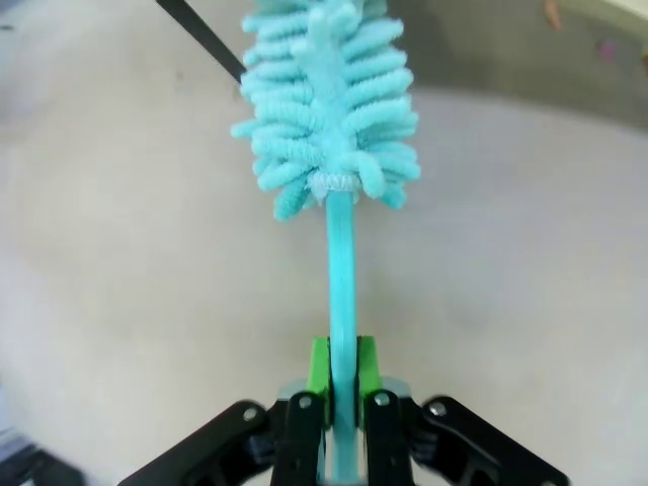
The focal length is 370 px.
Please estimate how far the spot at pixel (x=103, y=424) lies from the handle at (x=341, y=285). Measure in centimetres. 37.9 centimetres
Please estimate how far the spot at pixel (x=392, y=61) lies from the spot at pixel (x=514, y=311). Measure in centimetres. 19.4 centimetres
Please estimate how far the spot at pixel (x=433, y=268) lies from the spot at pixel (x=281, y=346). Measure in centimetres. 12.6 centimetres
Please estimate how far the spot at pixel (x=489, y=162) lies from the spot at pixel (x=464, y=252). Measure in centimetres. 6.5 centimetres
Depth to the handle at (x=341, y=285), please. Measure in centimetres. 11.9 centimetres
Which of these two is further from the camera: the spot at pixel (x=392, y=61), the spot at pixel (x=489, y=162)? the spot at pixel (x=489, y=162)
